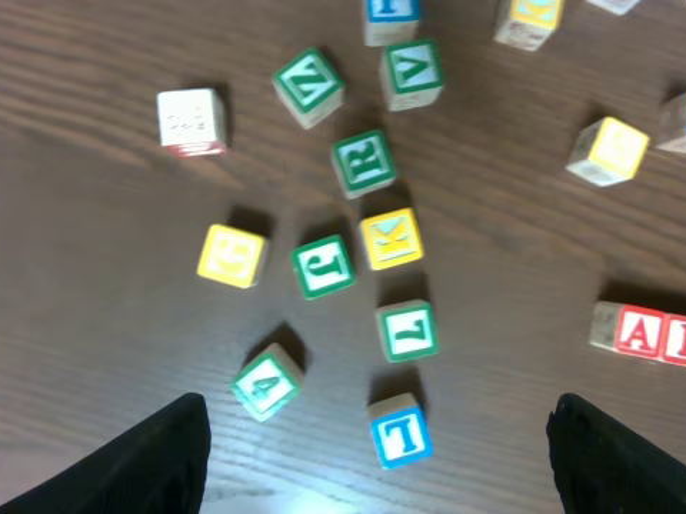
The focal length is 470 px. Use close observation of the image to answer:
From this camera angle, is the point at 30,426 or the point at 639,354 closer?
the point at 639,354

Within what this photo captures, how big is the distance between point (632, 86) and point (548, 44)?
6.5 centimetres

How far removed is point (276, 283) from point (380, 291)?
0.217ft

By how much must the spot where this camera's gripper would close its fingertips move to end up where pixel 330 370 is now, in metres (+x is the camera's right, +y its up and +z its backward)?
(-0.013, -0.038, -0.200)

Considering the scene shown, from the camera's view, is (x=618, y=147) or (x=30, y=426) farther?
(x=30, y=426)

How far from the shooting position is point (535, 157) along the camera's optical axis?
0.980ft

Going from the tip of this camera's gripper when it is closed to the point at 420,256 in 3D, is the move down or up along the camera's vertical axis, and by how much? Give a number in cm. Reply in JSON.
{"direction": "up", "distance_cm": 3.4}

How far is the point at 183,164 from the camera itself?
0.297 meters

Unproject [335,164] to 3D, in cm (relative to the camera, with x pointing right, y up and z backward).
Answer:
(-0.4, 5.9, -29.8)

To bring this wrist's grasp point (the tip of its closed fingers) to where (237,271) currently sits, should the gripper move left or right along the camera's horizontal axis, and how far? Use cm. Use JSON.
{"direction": "left", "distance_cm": 6.5}

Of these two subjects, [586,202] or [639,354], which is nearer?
[639,354]

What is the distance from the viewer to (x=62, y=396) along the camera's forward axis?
294 millimetres

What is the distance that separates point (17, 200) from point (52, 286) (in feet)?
0.185

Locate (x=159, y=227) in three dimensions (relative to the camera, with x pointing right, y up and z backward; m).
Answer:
(-0.113, 0.018, -0.296)

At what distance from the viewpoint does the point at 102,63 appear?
0.979 ft

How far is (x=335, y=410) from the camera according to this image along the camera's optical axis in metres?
0.295

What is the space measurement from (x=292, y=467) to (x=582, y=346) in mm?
204

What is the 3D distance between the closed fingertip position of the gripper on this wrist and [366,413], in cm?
21.0

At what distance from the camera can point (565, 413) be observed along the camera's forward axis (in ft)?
0.280

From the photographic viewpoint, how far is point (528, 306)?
11.68 inches

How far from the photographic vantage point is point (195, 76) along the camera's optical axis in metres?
0.299

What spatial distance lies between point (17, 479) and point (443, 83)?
34.9 cm

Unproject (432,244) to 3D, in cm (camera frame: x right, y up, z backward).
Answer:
(5.8, 0.8, -29.7)

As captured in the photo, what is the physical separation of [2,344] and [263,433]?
16.7 cm

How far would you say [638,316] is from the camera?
0.268 meters
